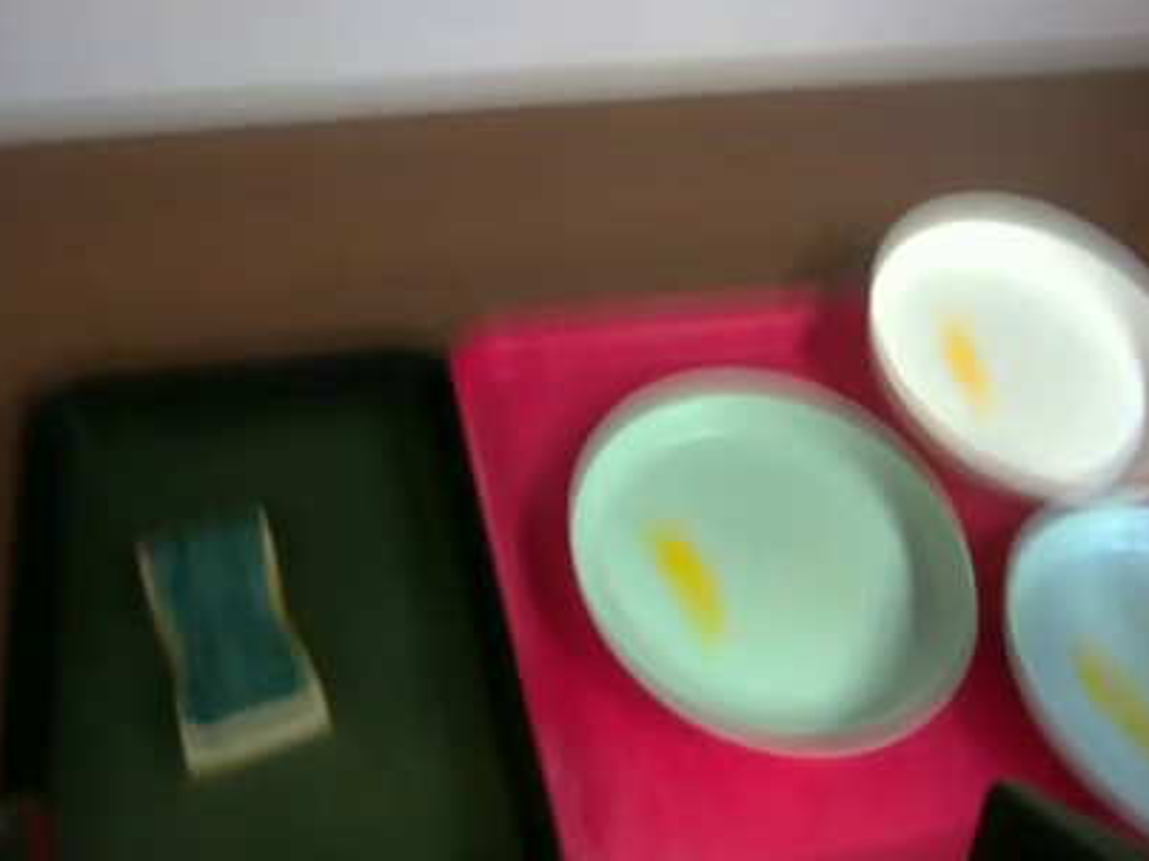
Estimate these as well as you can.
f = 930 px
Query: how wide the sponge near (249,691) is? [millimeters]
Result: Roughly 48 mm.
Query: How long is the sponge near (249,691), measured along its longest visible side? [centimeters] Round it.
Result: That's around 10 cm.
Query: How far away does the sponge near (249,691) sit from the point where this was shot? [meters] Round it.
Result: It's 0.35 m away.
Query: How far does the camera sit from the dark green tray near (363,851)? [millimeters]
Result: I'd estimate 348 mm.
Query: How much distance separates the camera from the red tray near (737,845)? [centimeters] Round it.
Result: About 37 cm.
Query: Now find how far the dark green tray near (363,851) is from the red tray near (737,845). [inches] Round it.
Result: approx 6 in
